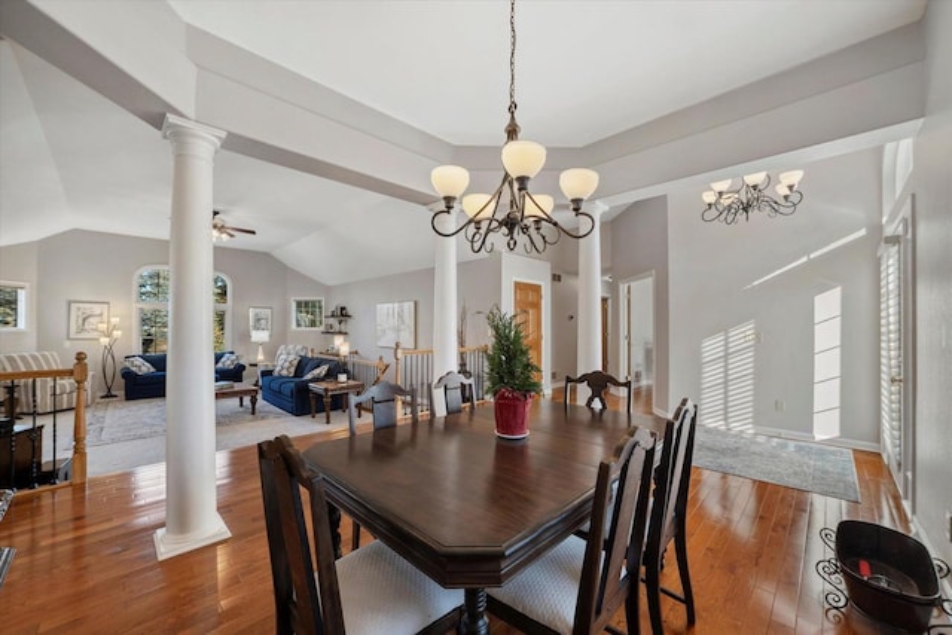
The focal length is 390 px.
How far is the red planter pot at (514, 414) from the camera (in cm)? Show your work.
Endpoints: (512, 389), (512, 439)
True size ≈ 23.5 cm
Size in the image = 439 − 389 = 50 px
Distance from the camera = focal length × true size ÷ size in the image = 390 × 23.5 ÷ 50 = 183.3 cm
